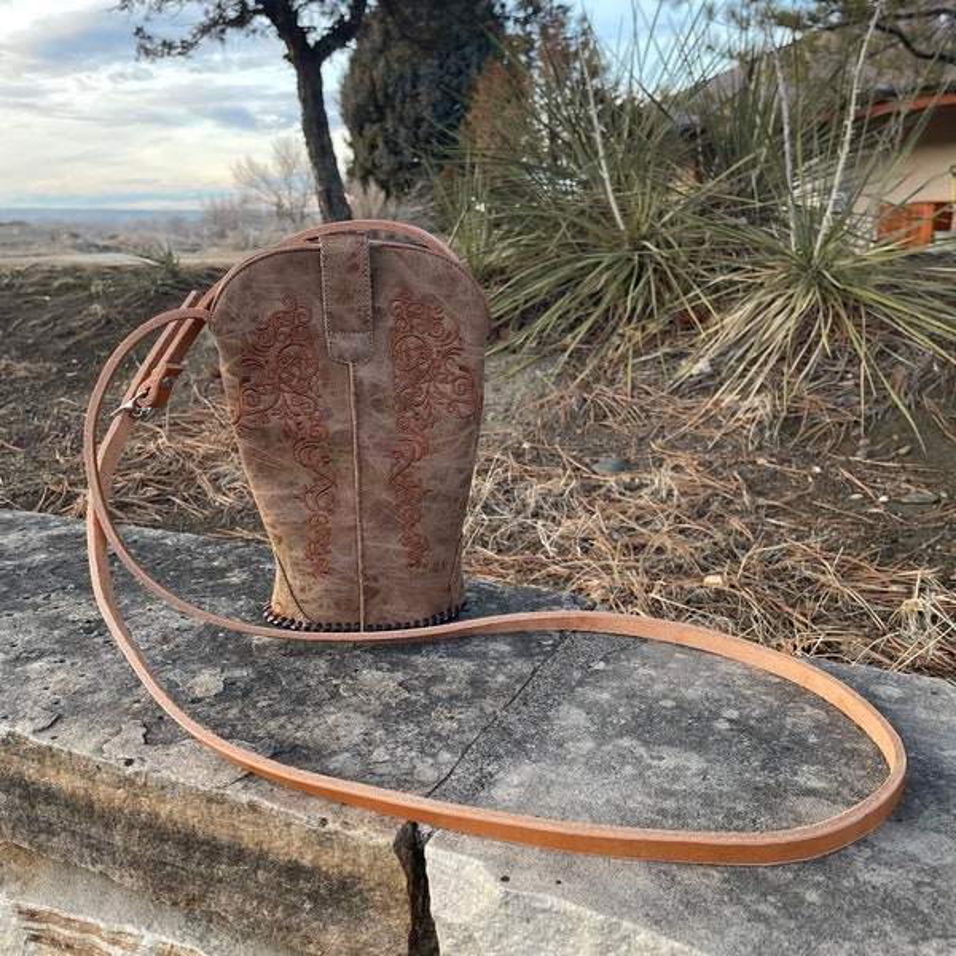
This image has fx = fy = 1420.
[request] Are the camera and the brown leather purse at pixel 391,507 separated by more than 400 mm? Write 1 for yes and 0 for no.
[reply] 1
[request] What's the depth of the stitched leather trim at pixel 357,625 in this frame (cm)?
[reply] 94.4 cm
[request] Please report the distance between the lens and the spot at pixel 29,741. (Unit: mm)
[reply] 857 mm
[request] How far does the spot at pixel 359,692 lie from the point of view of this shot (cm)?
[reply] 88.3 cm
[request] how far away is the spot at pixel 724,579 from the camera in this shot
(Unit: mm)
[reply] 1204 mm
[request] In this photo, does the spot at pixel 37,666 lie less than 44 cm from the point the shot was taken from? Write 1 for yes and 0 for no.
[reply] 0
